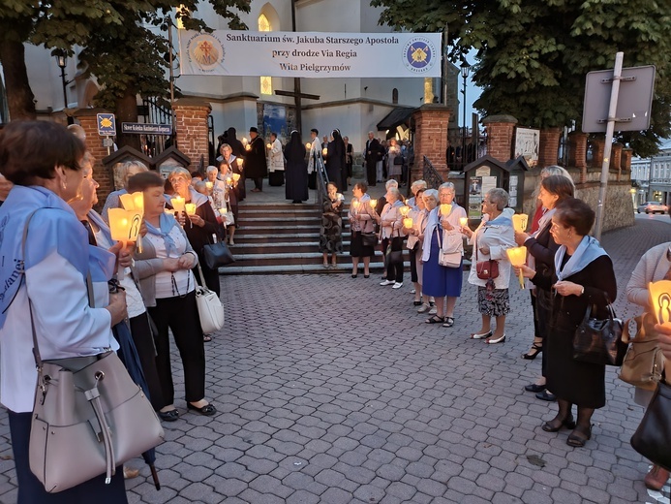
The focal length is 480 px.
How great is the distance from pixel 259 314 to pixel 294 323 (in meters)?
0.78

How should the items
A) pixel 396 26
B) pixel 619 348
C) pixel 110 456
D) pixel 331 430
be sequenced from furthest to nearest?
pixel 396 26, pixel 331 430, pixel 619 348, pixel 110 456

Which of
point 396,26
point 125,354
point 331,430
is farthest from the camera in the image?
point 396,26

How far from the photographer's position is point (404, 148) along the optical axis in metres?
19.6

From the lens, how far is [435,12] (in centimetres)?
1545

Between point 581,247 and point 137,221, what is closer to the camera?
point 137,221

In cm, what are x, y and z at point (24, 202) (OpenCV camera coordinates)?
(-121, -19, 186)

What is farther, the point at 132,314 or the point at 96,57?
the point at 96,57

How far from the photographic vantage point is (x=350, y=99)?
80.7ft

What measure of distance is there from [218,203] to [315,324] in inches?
166

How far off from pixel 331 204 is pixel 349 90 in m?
16.1

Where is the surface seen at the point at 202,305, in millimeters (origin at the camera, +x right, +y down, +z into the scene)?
(-1141, 462, 4125)

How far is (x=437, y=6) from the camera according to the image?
15.9m

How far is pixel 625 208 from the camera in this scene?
2530 centimetres

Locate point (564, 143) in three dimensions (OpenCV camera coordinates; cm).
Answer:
(890, -420, 1867)

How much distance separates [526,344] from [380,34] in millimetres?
9750

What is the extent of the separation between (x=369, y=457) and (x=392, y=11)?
1621 cm

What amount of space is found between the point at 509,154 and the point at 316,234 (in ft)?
20.3

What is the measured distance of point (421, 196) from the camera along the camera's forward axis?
7602mm

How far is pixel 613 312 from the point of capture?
11.9 ft

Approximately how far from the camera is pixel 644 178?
262 ft

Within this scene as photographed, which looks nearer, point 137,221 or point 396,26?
point 137,221

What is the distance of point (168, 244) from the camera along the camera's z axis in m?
3.91
